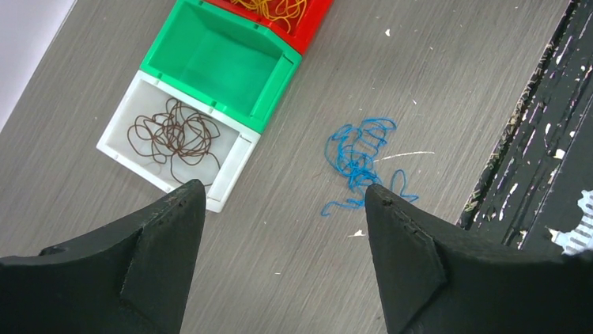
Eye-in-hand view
- How should I move, left or right, to get my gripper in line with the white plastic bin @ column 148, row 94? Tell me briefly.
- Left!
- How deep is the white plastic bin @ column 148, row 94 relative to the fingertips, in the gripper's pointing direction, in mm? Tell me briefly.
- Estimated 281 millimetres.
